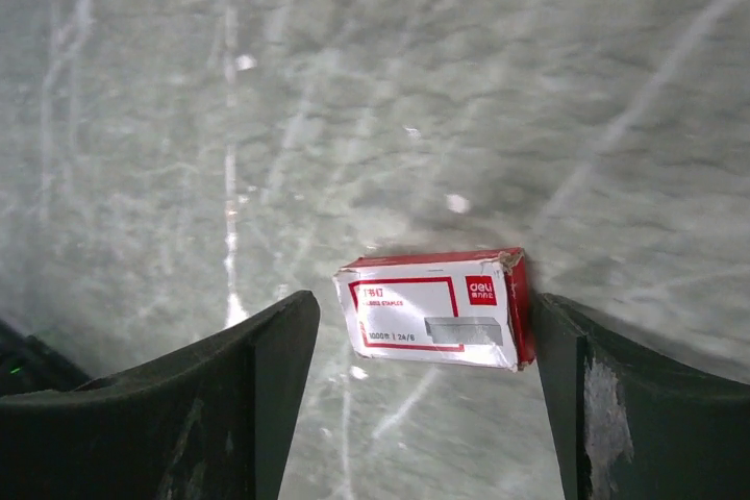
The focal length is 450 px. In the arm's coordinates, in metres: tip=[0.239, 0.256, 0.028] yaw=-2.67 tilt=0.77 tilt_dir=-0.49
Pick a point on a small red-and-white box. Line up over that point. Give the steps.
Small red-and-white box: at (434, 306)
Spot straight below the gripper: (427, 302)
Gap right in the image ≈ 0.002 m
Gap up in the image ≈ -0.001 m
Image right, in the arm's axes = (cos(yaw), sin(yaw)) = (cos(-2.67), sin(-2.67)) = (-0.891, -0.454)
Image up, in the arm's axes = (-sin(yaw), cos(yaw)) = (0.454, -0.891)
Move = gap right × image right + gap up × image up = 0.002 × (-0.891, -0.454) + (-0.001) × (0.454, -0.891) = (-0.002, 0.000) m
New position = tip + move = (0.239, 0.256) + (-0.002, 0.000) = (0.237, 0.256) m
Distance to move = √((-0.002)² + 0.000²) = 0.002 m
Lined up before moving (within 0.02 m)? 0.002 < 0.02, so yes
